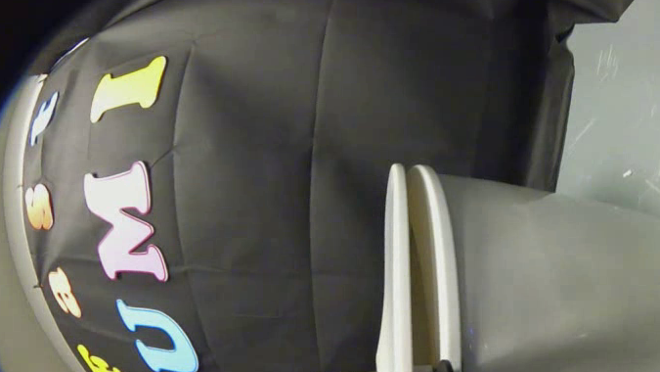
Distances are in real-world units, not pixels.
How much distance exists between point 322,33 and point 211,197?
0.47 meters

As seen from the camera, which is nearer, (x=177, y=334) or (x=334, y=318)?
(x=334, y=318)

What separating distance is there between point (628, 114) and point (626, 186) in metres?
0.13

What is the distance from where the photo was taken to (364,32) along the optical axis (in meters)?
0.63

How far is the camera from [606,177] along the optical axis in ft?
1.17

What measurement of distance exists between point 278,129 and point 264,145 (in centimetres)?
4.8

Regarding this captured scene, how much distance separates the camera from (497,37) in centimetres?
58.5

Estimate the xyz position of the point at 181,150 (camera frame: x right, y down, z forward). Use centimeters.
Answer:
(-37.5, -12.0, 73.2)

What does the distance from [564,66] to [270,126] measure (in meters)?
0.64

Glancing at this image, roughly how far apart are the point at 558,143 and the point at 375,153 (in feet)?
1.22

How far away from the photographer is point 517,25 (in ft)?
1.87

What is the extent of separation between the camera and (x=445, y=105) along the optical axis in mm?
625

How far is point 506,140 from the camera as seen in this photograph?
2.016ft

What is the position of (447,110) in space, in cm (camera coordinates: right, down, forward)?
(22.8, -19.0, 62.6)

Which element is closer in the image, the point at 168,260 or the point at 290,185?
the point at 290,185

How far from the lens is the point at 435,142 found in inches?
25.21

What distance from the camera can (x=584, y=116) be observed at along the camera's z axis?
438 mm

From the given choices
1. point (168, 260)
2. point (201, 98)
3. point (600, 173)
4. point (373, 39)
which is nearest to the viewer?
point (600, 173)

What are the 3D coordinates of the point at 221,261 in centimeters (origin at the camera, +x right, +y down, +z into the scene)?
(-28.2, 19.3, 75.8)

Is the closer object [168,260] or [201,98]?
[201,98]

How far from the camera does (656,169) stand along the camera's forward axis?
0.25 metres

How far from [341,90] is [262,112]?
0.18m

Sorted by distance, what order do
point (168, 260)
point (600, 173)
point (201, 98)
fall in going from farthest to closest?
point (168, 260)
point (201, 98)
point (600, 173)
